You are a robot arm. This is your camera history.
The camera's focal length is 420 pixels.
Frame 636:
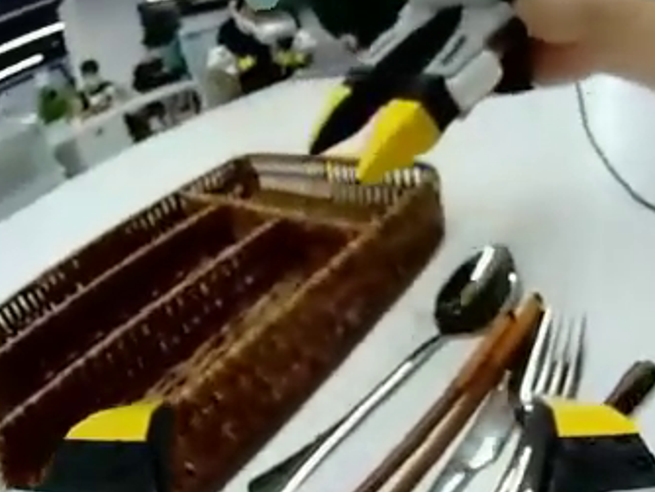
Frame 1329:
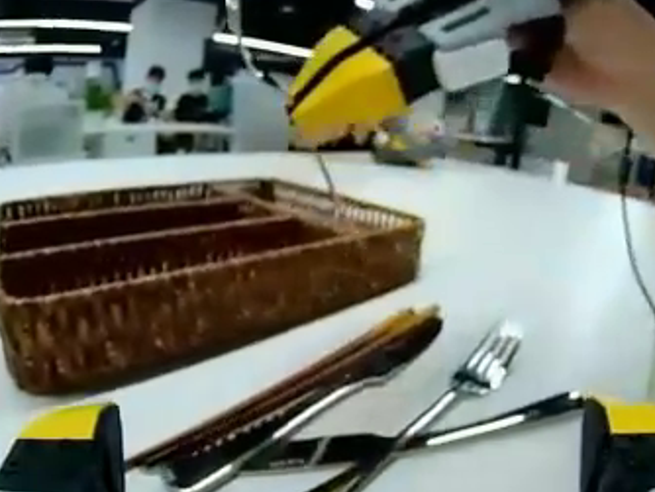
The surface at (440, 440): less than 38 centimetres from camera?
yes
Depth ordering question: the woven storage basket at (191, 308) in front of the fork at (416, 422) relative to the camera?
no
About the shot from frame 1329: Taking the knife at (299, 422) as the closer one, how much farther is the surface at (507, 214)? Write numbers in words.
fifty-two centimetres
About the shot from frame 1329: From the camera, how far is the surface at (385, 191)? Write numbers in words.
seventy-nine centimetres
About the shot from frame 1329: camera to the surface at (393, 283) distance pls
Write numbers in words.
thirty-five centimetres
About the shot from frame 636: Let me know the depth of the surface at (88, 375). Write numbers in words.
twenty-two centimetres
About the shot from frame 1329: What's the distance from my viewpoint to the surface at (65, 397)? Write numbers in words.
seventeen centimetres
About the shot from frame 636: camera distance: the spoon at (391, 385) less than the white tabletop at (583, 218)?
yes
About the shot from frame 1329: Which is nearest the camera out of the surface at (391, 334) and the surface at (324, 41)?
the surface at (324, 41)
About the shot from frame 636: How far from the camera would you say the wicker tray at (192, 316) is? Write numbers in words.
twenty-seven centimetres
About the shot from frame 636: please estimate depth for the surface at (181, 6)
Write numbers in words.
three hundred twenty-seven centimetres
